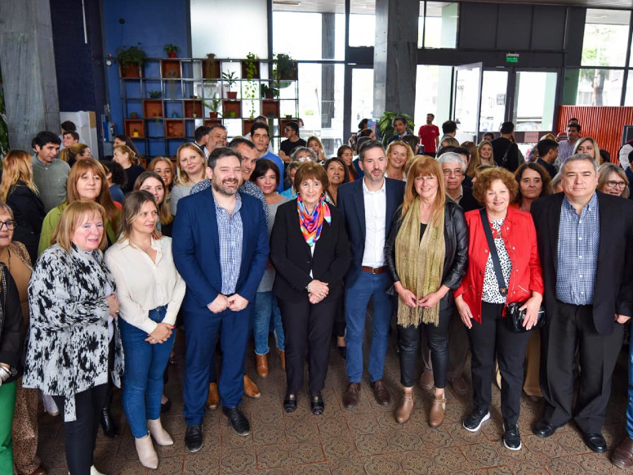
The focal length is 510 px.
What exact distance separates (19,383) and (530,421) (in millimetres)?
3086

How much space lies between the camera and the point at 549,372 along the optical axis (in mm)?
3173

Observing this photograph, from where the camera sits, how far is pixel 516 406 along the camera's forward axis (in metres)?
3.13

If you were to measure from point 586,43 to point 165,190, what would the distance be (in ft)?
45.7

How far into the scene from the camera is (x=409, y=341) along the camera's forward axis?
10.9 feet

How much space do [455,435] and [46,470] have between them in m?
2.42

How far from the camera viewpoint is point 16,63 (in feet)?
20.5

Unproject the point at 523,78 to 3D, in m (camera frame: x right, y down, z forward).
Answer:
(5.59, -4.31, 13.81)

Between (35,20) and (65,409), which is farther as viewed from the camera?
(35,20)

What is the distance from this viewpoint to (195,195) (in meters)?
2.96

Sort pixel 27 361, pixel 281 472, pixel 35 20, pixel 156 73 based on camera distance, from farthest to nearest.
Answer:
pixel 156 73 → pixel 35 20 → pixel 281 472 → pixel 27 361

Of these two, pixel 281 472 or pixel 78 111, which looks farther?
pixel 78 111

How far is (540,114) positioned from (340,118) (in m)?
5.70

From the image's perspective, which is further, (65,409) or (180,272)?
(180,272)

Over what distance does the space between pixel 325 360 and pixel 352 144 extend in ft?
19.3

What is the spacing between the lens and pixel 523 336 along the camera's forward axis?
3.04 metres

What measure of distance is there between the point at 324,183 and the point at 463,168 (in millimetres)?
1477

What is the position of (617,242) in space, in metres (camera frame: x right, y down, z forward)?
(1.67, 0.03, 2.83)

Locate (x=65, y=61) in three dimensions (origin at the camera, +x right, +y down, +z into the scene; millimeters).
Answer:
(-5220, -3655, 10483)

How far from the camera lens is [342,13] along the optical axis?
12.6 metres

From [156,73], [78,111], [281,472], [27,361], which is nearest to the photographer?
[27,361]

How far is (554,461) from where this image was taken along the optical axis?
9.75ft

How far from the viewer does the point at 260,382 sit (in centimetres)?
385
